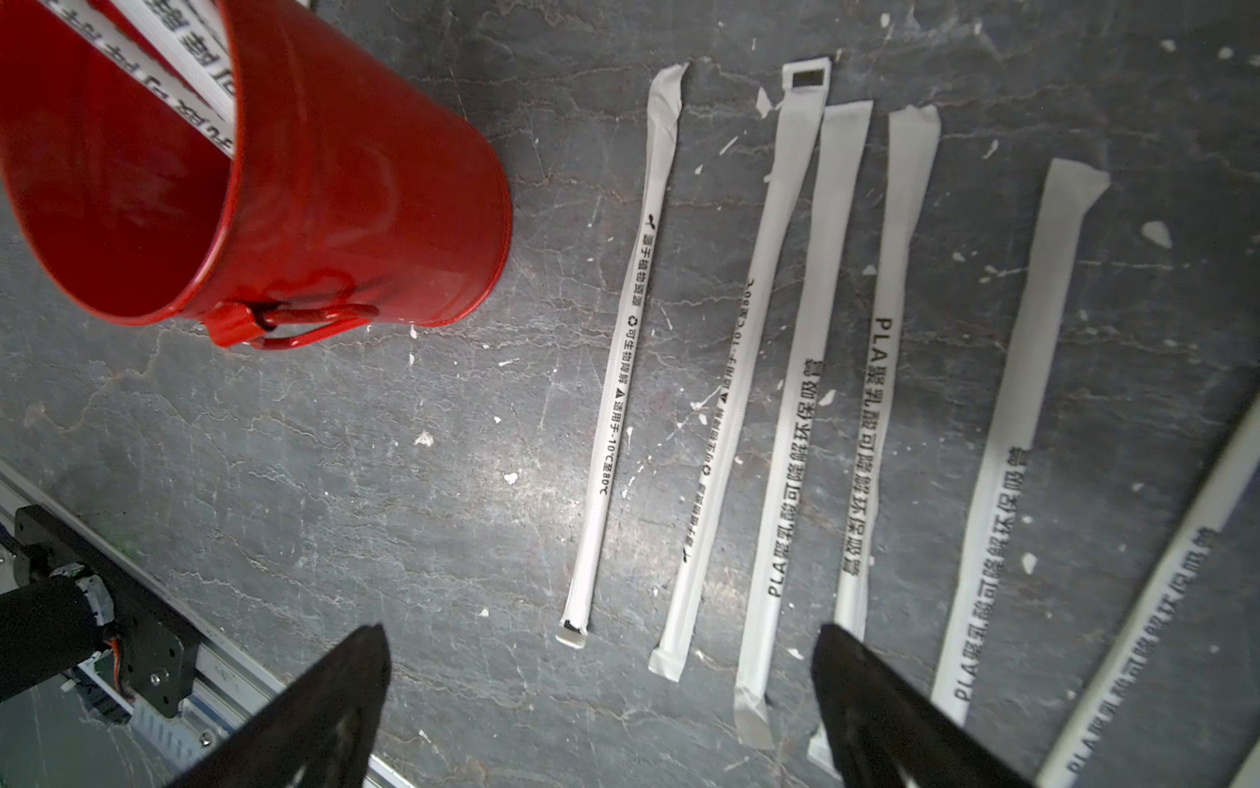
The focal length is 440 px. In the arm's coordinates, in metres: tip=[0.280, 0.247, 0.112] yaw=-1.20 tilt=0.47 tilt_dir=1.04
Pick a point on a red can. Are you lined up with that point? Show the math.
Red can: at (352, 222)
Going straight down, the gripper lands at: (679, 495)
Gap right in the picture ≈ -0.080 m
Gap up in the picture ≈ 0.091 m
Picture right, in the arm's axes = (cos(yaw), sin(yaw)) = (cos(-1.20), sin(-1.20)) = (0.362, -0.932)
Picture up, in the arm's axes = (-sin(yaw), cos(yaw)) = (0.932, 0.362)
Move = gap right · picture right + gap up · picture up = -0.080 · (0.362, -0.932) + 0.091 · (0.932, 0.362) = (0.056, 0.108) m
Goal = tip + move = (0.280, 0.247) + (0.056, 0.108) = (0.336, 0.355) m
Length of the move = √(0.056² + 0.108²) = 0.122 m
Lined up (within 0.02 m)? 0.122 ≥ 0.02, so no
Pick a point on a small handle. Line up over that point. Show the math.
Small handle: at (273, 318)
Going straight down, the gripper lands at: (679, 495)
Gap right in the picture ≈ -0.099 m
Gap up in the picture ≈ 0.066 m
Picture right, in the arm's axes = (cos(yaw), sin(yaw)) = (cos(-1.20), sin(-1.20)) = (0.362, -0.932)
Picture up, in the arm's axes = (-sin(yaw), cos(yaw)) = (0.932, 0.362)
Move = gap right · picture right + gap up · picture up = -0.099 · (0.362, -0.932) + 0.066 · (0.932, 0.362) = (0.026, 0.116) m
Goal = tip + move = (0.280, 0.247) + (0.026, 0.116) = (0.306, 0.363) m
Length of the move = √(0.026² + 0.116²) = 0.119 m
Already lined up (within 0.02 m)? 0.119 ≥ 0.02, so no
